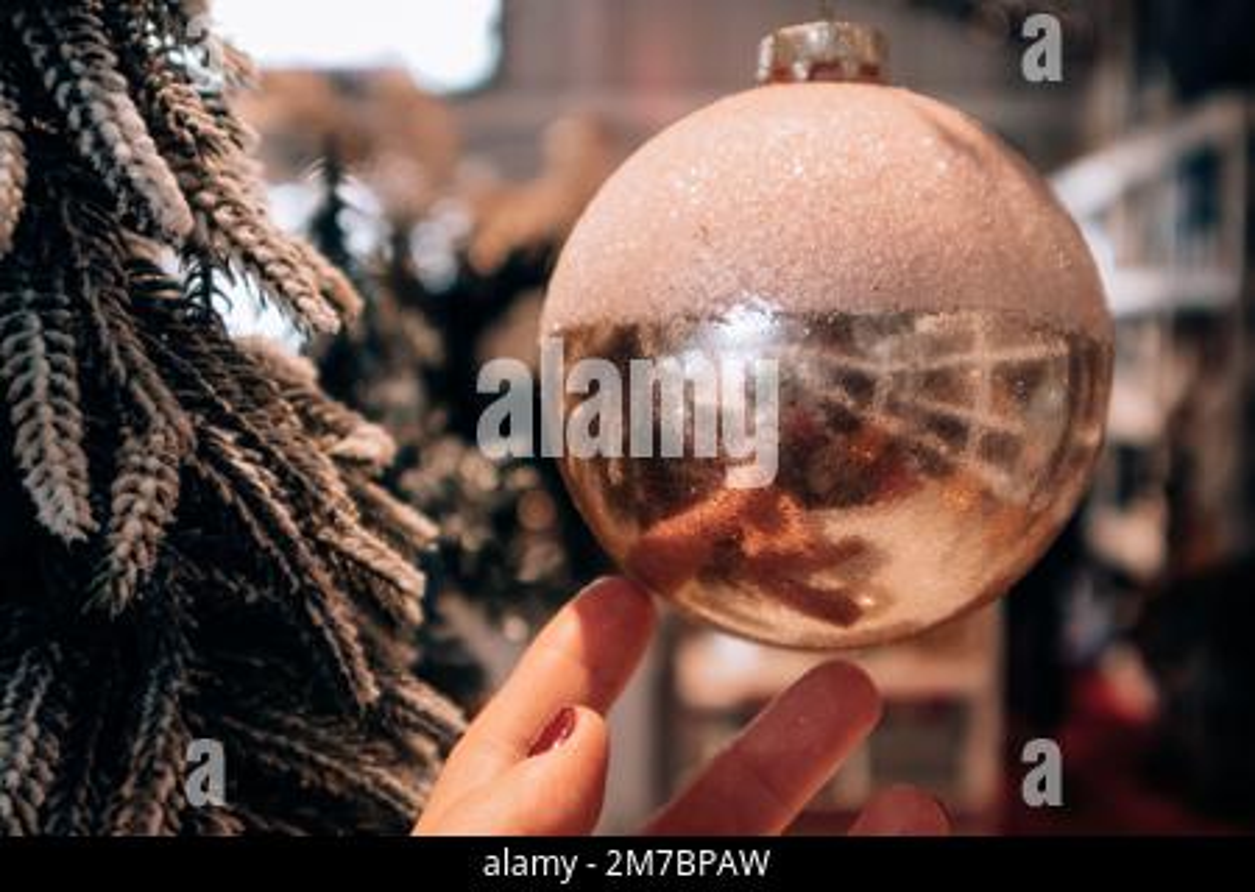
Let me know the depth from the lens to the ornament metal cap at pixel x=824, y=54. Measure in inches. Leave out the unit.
16.2
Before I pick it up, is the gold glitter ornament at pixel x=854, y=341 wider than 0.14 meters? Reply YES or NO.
NO
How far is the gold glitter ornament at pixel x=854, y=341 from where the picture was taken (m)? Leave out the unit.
0.368
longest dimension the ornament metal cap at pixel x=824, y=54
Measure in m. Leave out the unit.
0.024
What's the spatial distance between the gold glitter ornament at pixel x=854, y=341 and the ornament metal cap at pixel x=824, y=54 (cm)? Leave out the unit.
7.0
